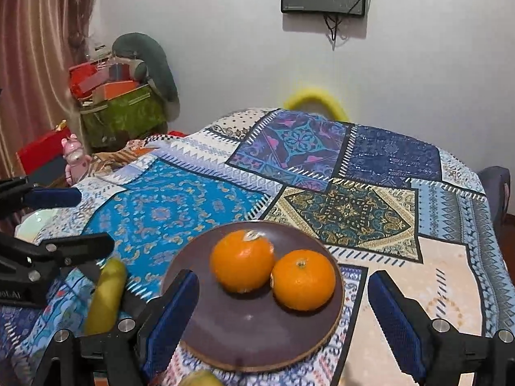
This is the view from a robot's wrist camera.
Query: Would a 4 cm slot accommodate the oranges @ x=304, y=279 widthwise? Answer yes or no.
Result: No
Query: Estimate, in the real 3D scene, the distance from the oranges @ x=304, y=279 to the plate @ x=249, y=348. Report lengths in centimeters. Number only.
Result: 8.5
